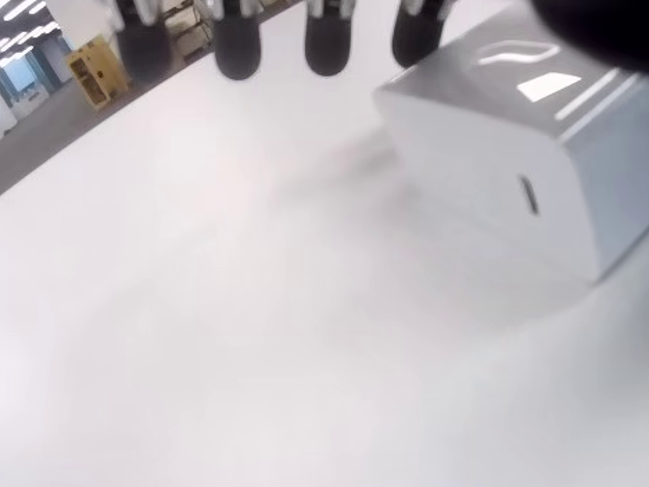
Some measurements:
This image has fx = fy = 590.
Operator: From where this photo was taken, how far away is the charger at (552, 161), in cm?
Robot: That's 6.3 centimetres.
Operator: Distance of pixel (573, 95) from the lens, in cm?
Robot: Pixel (573, 95) sits about 6.5 centimetres away.
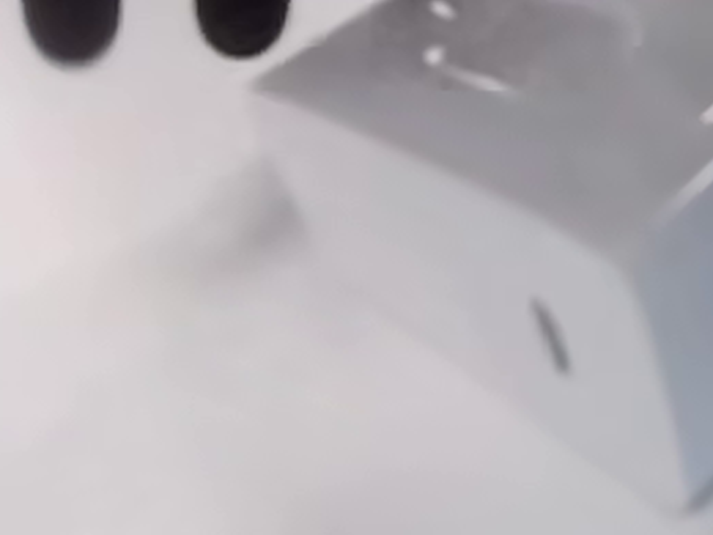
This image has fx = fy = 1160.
Operator: From where this photo was taken, how far away is pixel (706, 369), in cm?
Robot: That's 6.8 centimetres.
Operator: Distance of pixel (662, 314) from the lens, in cm?
Robot: Pixel (662, 314) sits about 6.4 centimetres away.
